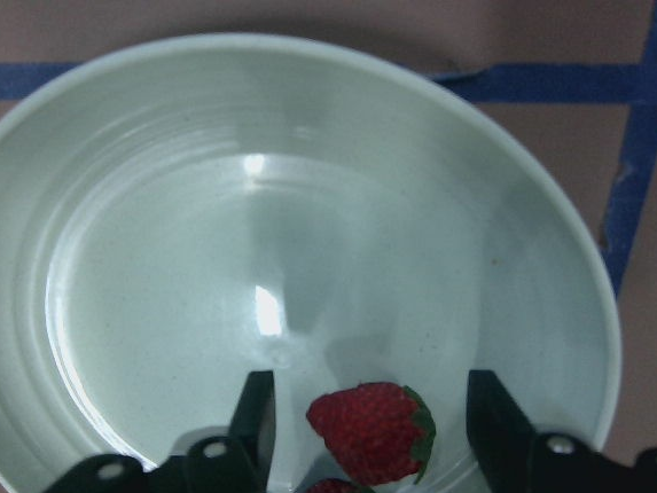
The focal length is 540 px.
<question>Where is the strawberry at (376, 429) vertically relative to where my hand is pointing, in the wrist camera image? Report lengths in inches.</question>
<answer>down by 0.4</answer>
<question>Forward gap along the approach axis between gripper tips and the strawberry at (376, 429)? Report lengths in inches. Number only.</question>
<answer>0.2</answer>
